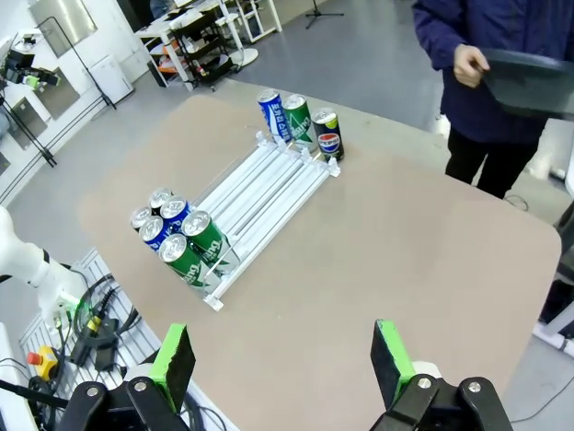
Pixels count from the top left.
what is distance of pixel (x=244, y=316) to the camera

Roughly 0.562 metres

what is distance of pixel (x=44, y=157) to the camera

Roughly 3.409 metres

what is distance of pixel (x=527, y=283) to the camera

Roughly 0.445 metres

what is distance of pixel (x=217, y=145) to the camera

Roughly 0.884 metres

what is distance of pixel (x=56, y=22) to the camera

Roughly 2.919 metres

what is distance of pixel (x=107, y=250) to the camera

Roughly 0.773 metres

